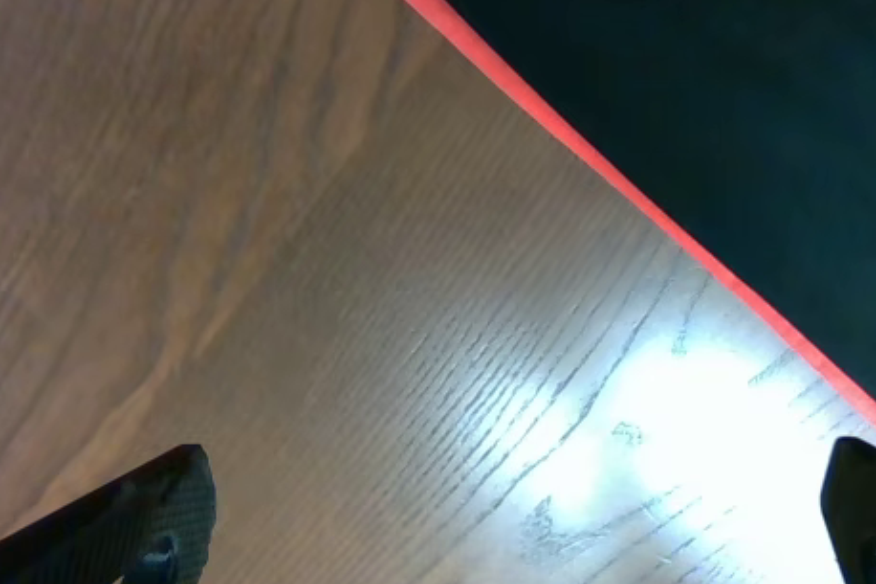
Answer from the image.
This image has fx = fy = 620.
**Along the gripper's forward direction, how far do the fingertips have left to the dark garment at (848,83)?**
roughly 19.9 centimetres

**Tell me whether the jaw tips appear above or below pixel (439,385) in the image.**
below

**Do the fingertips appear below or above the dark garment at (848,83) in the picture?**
below

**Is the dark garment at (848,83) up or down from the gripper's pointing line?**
up

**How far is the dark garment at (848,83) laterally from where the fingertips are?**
right 14.1 centimetres

